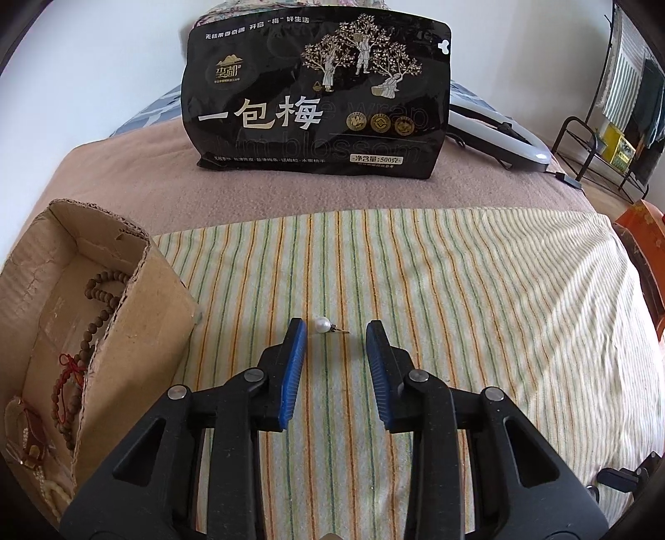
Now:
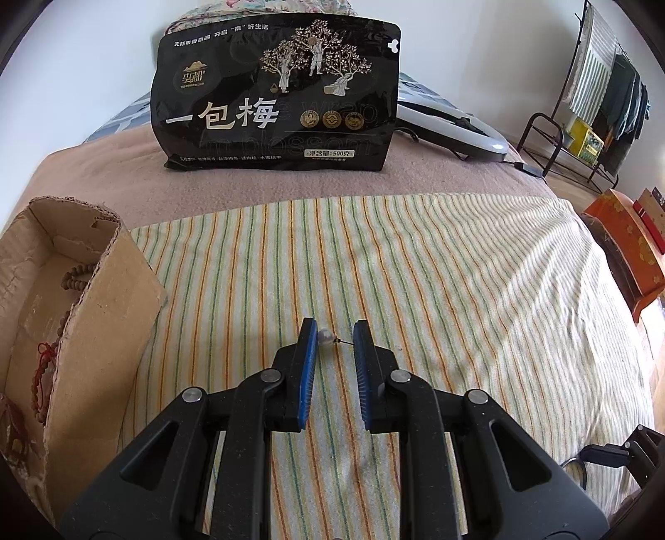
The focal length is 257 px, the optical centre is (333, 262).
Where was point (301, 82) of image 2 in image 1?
[346, 81]
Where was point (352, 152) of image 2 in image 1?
[401, 159]
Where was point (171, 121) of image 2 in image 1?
[204, 118]
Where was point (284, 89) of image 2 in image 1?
[328, 88]
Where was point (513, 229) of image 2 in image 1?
[557, 248]
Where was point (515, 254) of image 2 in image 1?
[559, 276]
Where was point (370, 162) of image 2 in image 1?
[418, 170]
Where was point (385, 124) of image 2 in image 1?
[436, 130]
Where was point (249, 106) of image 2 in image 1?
[290, 104]
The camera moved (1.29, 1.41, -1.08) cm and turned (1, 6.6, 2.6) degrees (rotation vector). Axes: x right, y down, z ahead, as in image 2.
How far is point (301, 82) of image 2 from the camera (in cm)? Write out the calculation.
Match in image 1: (346, 81)
Lens distortion: too large to triangulate
Estimated depth ~ 18.5 cm
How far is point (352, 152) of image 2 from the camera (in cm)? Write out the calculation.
Match in image 1: (401, 159)
Lens distortion: too large to triangulate
Estimated depth ~ 22.6 cm
